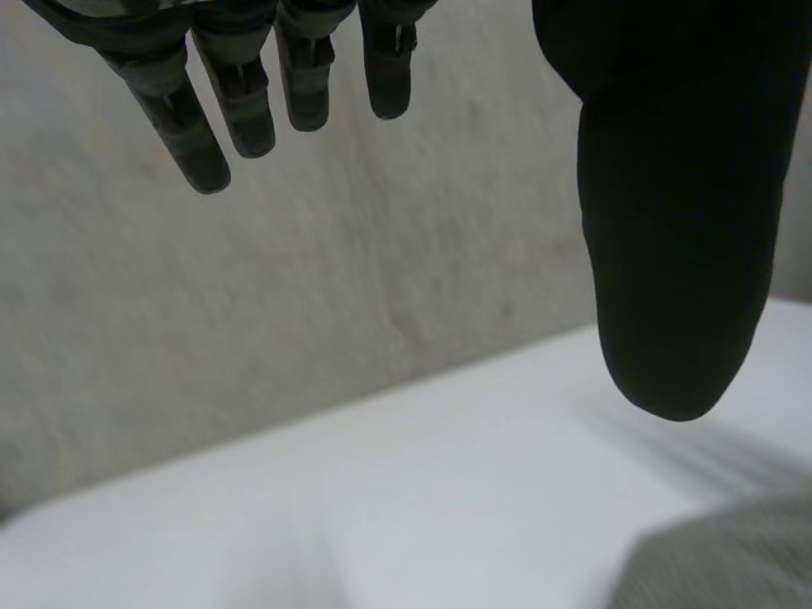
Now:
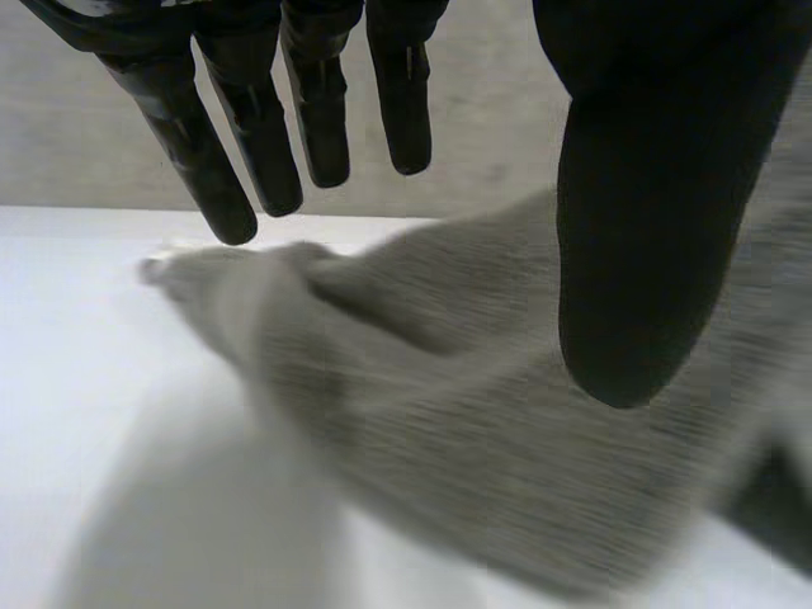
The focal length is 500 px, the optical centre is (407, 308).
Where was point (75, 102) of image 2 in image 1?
[143, 369]
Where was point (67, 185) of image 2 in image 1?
[148, 438]
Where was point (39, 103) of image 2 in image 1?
[114, 380]
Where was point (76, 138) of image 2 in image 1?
[149, 398]
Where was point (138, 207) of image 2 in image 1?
[212, 435]
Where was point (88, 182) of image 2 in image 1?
[165, 429]
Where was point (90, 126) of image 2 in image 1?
[158, 384]
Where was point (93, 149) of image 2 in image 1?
[164, 401]
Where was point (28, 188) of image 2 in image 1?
[116, 452]
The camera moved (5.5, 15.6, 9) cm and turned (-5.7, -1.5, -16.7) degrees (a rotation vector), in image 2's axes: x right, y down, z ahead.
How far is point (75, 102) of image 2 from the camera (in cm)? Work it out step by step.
Same point in image 1: (143, 369)
Lens distortion: small
Corrected for the turn = (143, 369) rotated by (5.7, 1.5, 16.7) degrees = (160, 244)
Parallax in y = 244 - 102 = 142 px
Pixels from centre = 244 - 308 = -64 px
Depth = (focal length * move down - pixels from centre * move ahead) / parallax = (500 * 15.6 - (-64) * 9) / 142 = (7800 - (-576)) / 142 = 8376 / 142 = 59.0 cm
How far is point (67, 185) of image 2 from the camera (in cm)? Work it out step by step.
Same point in image 1: (148, 438)
Lens distortion: small
Corrected for the turn = (148, 438) rotated by (5.7, 1.5, 16.7) degrees = (149, 310)
Parallax in y = 310 - 185 = 125 px
Pixels from centre = 310 - 308 = 2 px
Depth = (focal length * move down - pixels from centre * move ahead) / parallax = (500 * 15.6 - 2 * 9) / 125 = (7800 - 18) / 125 = 7782 / 125 = 62.3 cm
